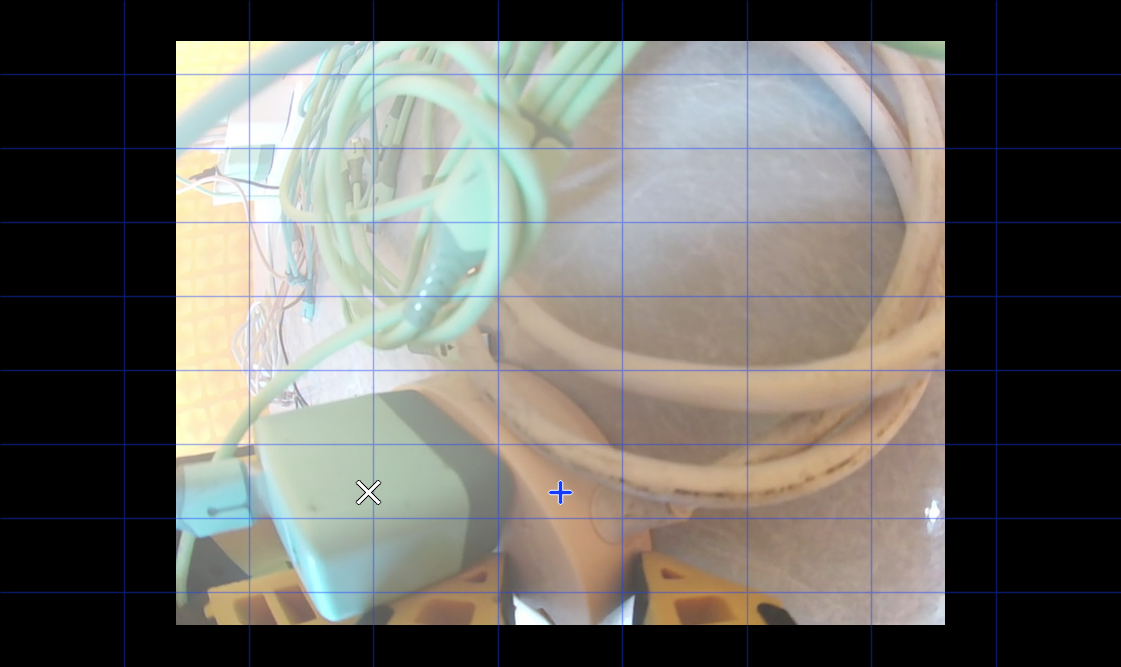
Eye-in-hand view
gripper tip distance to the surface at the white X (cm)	5.4
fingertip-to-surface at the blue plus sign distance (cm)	2.4
